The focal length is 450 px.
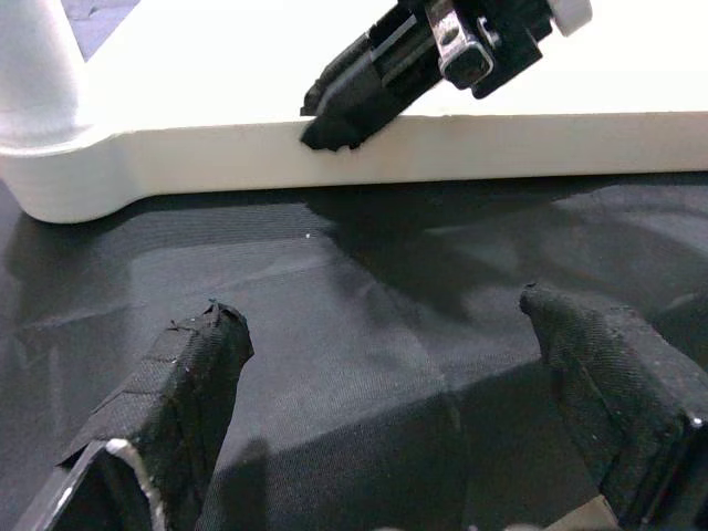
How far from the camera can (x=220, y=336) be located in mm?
89

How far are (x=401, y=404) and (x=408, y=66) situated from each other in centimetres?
11.3

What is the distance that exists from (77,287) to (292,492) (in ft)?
0.385

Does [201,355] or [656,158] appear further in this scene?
[656,158]

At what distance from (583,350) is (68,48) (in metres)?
0.200

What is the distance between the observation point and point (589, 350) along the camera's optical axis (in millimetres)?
80

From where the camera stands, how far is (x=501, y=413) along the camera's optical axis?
0.157 meters

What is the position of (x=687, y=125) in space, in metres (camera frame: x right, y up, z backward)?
(0.159, 0.069, -0.227)

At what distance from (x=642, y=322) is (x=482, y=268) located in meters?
0.123

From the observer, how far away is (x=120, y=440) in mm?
61

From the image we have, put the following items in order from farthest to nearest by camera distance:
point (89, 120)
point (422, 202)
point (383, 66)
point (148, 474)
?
point (422, 202)
point (89, 120)
point (383, 66)
point (148, 474)

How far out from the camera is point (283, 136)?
0.200 metres

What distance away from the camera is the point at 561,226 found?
0.221 meters

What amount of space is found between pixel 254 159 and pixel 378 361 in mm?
108

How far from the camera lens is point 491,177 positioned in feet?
0.769

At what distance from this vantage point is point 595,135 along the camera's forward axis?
0.224 metres

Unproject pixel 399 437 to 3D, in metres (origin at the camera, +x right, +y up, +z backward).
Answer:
(0.012, -0.055, -0.147)

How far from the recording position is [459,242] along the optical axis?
20.9cm

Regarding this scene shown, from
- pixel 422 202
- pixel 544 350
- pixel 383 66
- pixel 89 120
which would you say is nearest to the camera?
pixel 544 350

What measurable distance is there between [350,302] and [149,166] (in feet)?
0.357

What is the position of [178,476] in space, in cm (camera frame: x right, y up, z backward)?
(-2.9, -3.3, -7.2)

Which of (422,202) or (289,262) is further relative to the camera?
(422,202)

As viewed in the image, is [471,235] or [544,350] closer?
[544,350]
